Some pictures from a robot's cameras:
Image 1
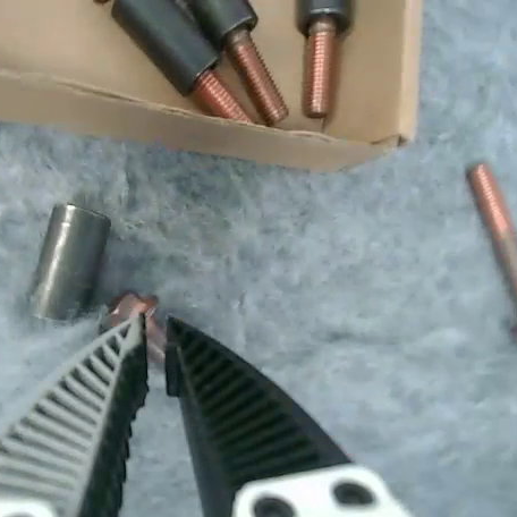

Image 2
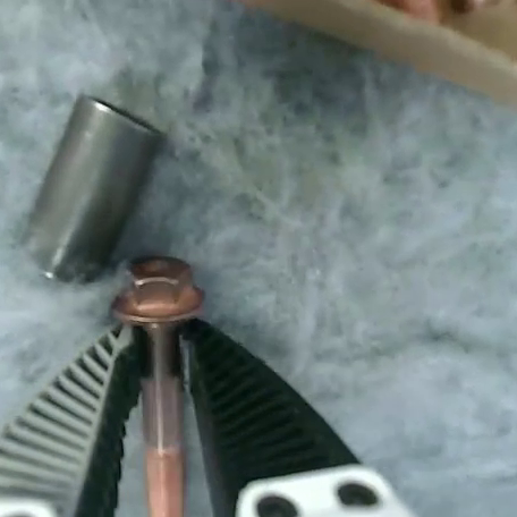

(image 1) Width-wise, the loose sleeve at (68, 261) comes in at 0.6in.
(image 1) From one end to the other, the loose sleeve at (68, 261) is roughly 1.2in.
